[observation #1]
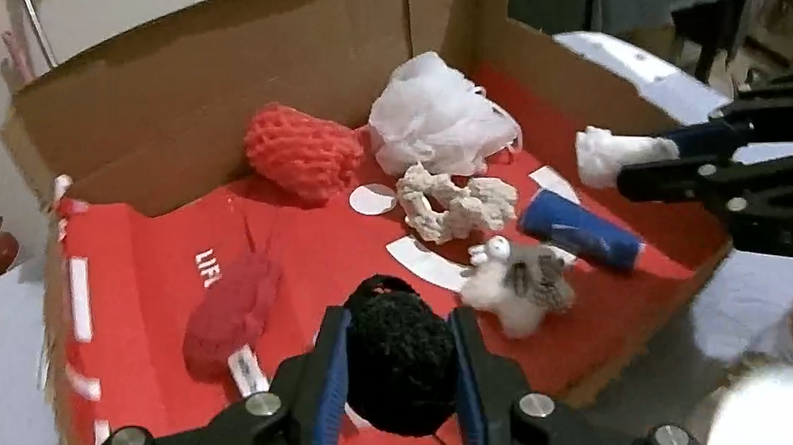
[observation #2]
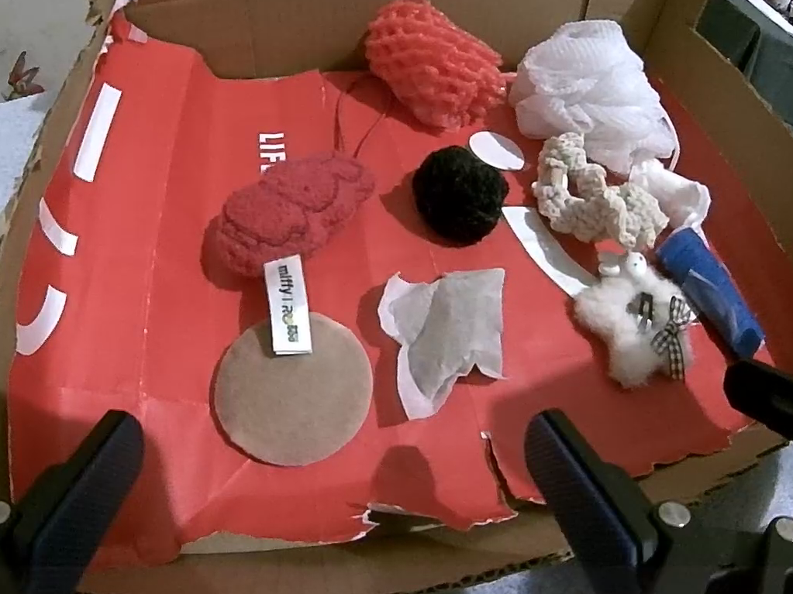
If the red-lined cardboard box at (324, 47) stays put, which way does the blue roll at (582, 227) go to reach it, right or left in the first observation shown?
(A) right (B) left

B

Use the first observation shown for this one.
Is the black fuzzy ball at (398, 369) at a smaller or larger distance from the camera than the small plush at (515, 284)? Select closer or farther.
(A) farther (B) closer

B

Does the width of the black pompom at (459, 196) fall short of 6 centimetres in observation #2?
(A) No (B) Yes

B

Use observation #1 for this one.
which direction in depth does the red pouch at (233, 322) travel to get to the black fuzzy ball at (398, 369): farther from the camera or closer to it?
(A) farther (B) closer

B

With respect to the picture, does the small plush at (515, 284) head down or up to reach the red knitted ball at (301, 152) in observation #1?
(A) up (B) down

A

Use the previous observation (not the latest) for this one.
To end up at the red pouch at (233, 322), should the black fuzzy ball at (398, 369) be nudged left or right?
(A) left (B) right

A

